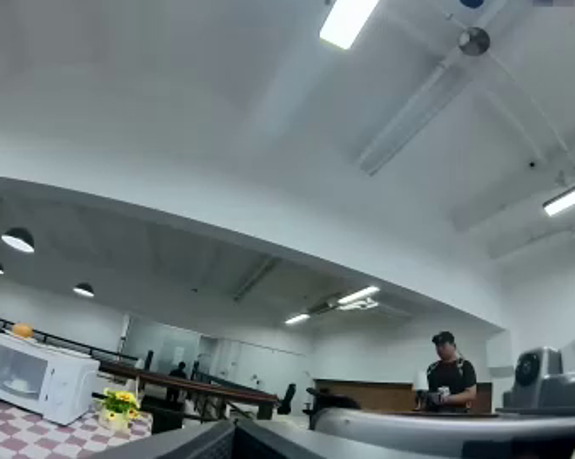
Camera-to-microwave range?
About 0.6 m from the camera.
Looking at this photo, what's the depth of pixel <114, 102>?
Roughly 2.1 m from the viewpoint.
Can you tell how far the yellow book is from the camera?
I can't see the yellow book here.
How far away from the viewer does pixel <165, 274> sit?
That's 5.0 m.
